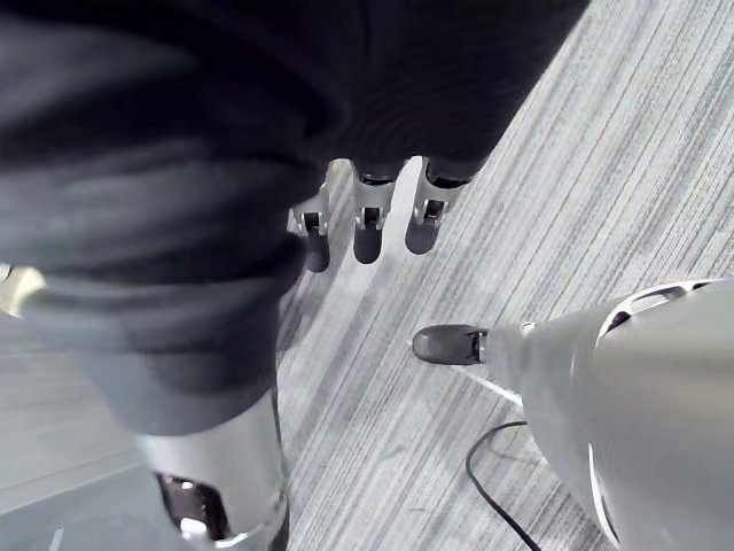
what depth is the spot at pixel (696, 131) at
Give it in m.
About 0.506 metres

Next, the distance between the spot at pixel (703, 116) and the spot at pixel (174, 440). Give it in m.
About 0.766 metres

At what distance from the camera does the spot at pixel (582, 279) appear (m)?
About 0.548 metres

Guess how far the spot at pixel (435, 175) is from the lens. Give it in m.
About 0.125 metres

